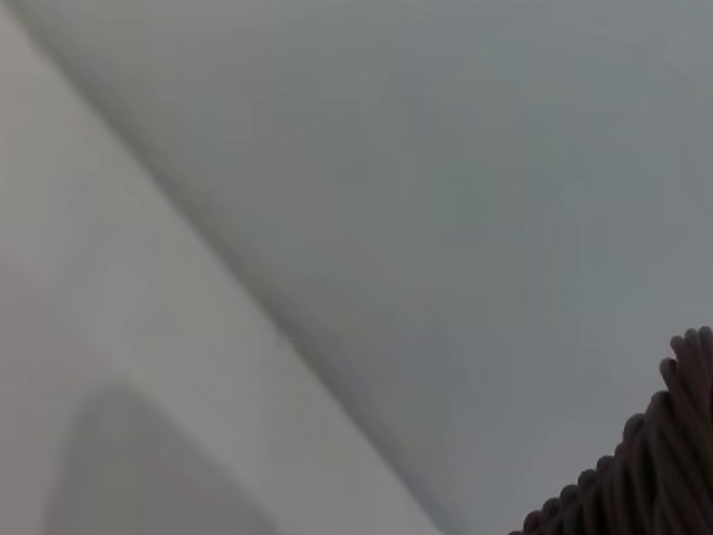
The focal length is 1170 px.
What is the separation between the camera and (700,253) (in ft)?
1.463

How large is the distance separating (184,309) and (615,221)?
0.529ft

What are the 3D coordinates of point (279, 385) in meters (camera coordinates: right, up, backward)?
(-0.029, -0.044, -0.445)

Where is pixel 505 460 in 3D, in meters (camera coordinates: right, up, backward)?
(0.063, -0.082, -0.507)

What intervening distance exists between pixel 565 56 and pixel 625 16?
0.024 m

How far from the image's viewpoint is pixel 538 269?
44.9 cm

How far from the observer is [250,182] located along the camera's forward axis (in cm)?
42.0

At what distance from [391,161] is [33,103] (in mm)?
124

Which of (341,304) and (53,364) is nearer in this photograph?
(53,364)

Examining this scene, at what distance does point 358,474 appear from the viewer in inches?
18.79

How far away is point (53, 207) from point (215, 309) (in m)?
0.083

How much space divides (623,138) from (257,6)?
137 mm

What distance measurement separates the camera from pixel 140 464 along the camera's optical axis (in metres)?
0.347

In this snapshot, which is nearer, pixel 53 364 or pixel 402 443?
pixel 53 364

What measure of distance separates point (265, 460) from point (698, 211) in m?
0.182

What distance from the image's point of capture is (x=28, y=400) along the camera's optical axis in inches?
12.39

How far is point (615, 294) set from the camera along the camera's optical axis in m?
0.456

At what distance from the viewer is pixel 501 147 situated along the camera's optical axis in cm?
41.6

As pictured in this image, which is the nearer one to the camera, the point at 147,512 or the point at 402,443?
the point at 147,512

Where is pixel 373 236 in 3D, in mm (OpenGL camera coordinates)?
(6, 12, -437)

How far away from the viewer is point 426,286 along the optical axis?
0.452 meters
